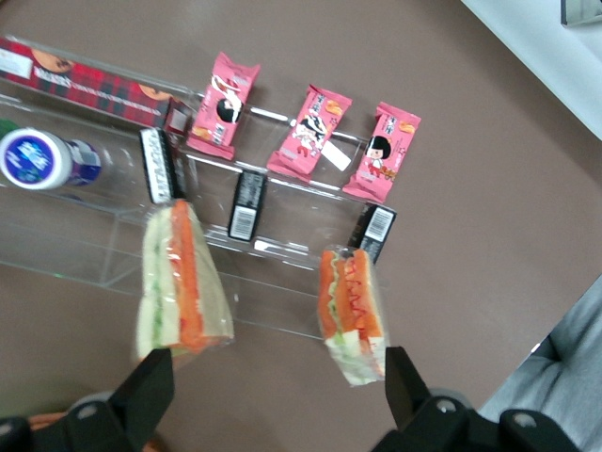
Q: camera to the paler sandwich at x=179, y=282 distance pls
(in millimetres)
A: 300 millimetres.
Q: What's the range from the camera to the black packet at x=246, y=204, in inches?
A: 14.6 inches.
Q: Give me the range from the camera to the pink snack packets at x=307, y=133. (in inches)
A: 17.4 inches.
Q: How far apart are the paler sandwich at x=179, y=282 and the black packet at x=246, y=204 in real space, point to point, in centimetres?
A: 10.9 centimetres.
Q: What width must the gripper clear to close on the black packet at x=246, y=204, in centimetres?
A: 3.0 centimetres.
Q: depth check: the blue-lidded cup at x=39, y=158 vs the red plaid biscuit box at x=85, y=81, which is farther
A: The red plaid biscuit box.
